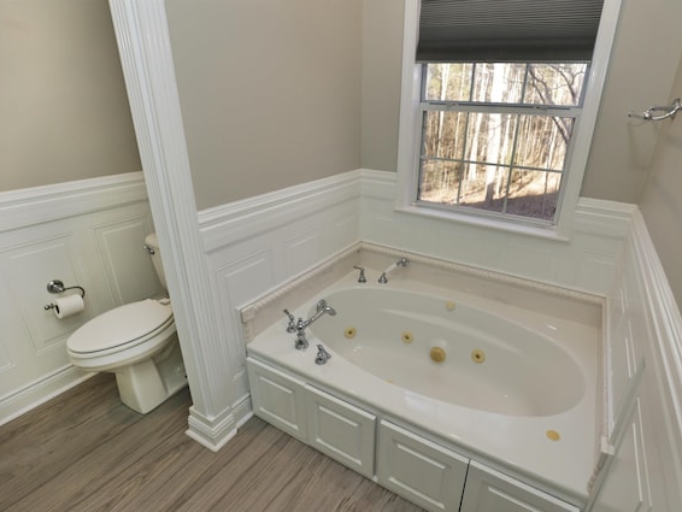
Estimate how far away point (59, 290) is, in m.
1.834
